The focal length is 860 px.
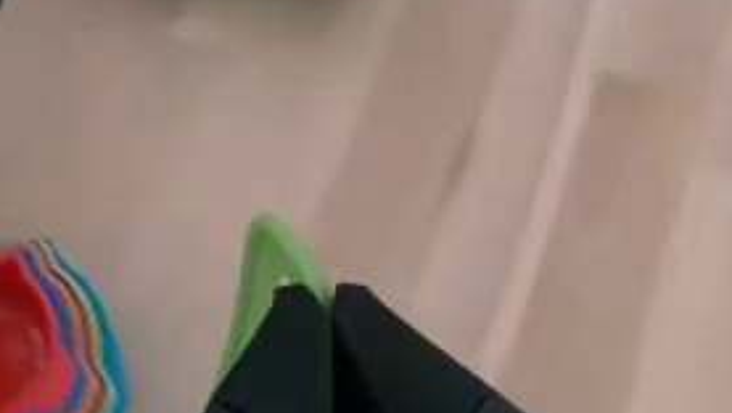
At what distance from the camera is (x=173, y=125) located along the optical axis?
1.218 ft

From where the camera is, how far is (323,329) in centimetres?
8.9

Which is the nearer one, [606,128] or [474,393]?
[474,393]

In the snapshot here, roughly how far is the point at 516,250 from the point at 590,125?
0.228ft

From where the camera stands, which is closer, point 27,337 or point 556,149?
point 27,337

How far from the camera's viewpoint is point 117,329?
1.105 feet

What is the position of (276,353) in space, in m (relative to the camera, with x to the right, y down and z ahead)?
(-0.009, 0.014, 0.083)

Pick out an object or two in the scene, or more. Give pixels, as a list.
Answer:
- green strip (270, 276)

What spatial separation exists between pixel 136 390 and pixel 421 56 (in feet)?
0.640

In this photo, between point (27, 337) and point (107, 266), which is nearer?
point (27, 337)

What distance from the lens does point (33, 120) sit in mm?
365

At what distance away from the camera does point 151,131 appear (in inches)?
14.53

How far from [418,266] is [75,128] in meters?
0.163

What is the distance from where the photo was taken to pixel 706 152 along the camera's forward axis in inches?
15.43

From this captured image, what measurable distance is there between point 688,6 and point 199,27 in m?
0.230

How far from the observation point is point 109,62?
1.244ft

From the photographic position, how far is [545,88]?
395mm

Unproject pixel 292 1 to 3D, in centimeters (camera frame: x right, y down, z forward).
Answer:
(-3.7, -9.8, 39.9)
